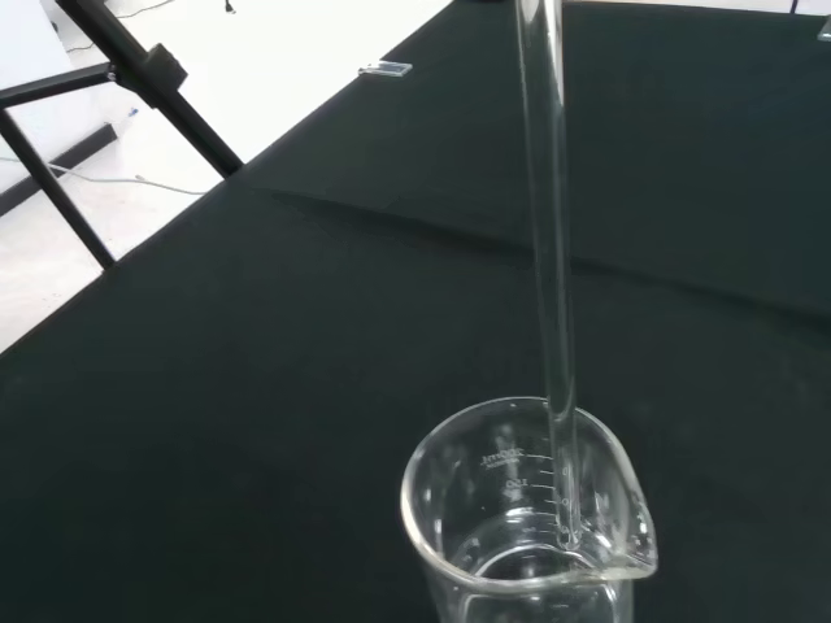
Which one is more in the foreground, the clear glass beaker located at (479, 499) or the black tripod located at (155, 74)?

Pretty sure it's the clear glass beaker.

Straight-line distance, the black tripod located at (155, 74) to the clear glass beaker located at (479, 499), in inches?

My estimate is 16.9 in.

